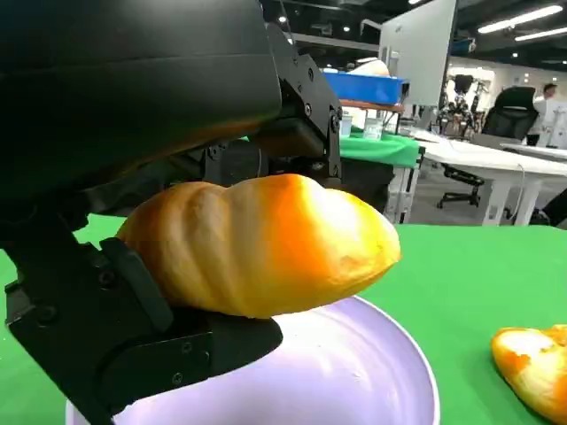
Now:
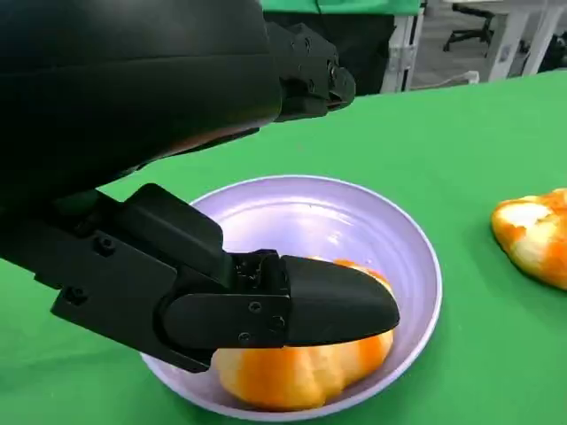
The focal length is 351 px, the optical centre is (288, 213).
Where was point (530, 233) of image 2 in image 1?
[534, 362]
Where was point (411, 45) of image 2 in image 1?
[408, 192]
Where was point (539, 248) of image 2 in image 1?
[546, 380]
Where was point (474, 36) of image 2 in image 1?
[464, 199]
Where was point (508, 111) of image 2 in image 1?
[500, 252]
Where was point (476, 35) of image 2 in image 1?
[466, 199]
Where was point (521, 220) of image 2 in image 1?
[524, 350]
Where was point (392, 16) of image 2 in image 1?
[391, 166]
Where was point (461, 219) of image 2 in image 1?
[458, 344]
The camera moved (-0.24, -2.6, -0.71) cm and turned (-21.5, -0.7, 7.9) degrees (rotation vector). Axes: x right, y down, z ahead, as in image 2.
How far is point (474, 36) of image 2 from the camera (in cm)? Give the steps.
Match in image 1: (464, 199)
Lens distortion: small
Corrected for the turn = (464, 199) rotated by (21.5, 0.7, -7.9) degrees = (475, 29)
Parallax in y = 29 − 36 = -7 px, too small to triangulate
Depth ≈ 310.6 cm
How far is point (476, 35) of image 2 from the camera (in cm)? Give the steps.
Match in image 1: (466, 199)
Lens distortion: small
Corrected for the turn = (466, 199) rotated by (21.5, 0.7, -7.9) degrees = (477, 29)
Parallax in y = 29 − 35 = -6 px, too small to triangulate
Depth ≈ 310.0 cm
